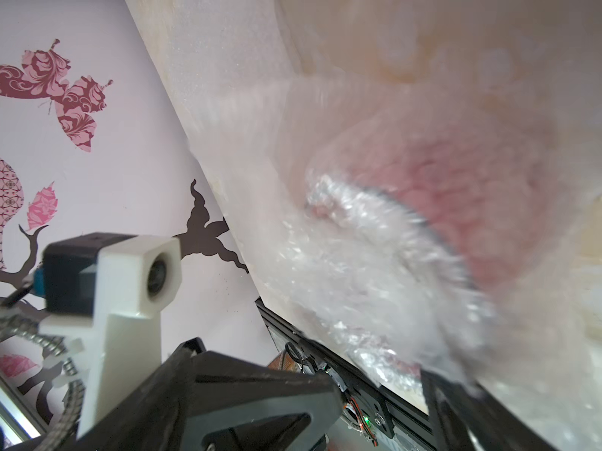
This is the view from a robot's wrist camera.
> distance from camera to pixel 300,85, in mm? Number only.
211
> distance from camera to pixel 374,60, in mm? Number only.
155
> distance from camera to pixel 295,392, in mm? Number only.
126
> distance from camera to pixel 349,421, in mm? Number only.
429
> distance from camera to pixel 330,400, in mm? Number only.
128
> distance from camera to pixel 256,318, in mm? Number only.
690
